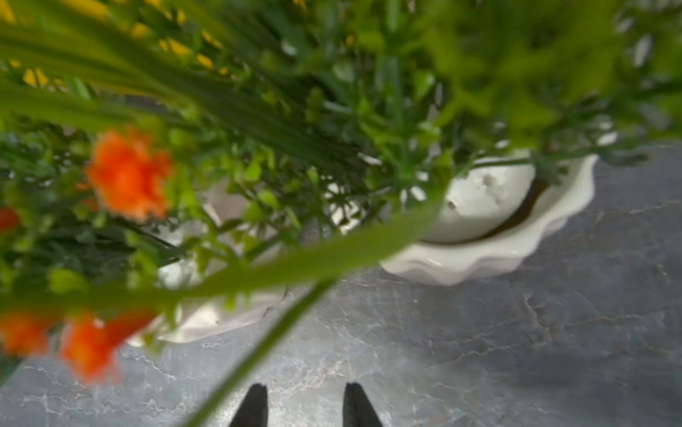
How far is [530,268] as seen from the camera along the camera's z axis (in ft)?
0.529

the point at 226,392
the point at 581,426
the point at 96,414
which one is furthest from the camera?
the point at 96,414

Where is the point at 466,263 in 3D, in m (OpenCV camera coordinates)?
(0.035, 0.014, 0.095)

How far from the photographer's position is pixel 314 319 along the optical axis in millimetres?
176

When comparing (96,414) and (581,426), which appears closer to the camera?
(581,426)

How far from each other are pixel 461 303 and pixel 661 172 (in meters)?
0.100

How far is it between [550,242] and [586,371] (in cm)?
5.4

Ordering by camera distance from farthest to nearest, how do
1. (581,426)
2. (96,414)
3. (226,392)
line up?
(96,414), (226,392), (581,426)

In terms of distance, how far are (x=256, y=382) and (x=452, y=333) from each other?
0.111 meters

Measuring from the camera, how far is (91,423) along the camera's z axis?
191mm

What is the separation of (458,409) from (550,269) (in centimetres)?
7.5

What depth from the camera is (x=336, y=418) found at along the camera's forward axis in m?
0.164

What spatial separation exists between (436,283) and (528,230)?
0.078 meters

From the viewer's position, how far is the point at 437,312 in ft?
0.541

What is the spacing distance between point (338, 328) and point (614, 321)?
0.399ft

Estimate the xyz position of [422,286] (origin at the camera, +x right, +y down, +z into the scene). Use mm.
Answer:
(41, 35, 168)

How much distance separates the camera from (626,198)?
0.522ft

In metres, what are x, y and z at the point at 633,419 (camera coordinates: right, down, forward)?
(0.119, 0.080, 0.144)

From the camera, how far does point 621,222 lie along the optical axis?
0.158 metres

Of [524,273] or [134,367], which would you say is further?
[134,367]

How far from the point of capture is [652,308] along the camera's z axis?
0.150 metres

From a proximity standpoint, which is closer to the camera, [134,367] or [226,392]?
[226,392]

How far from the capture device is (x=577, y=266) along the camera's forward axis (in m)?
0.158
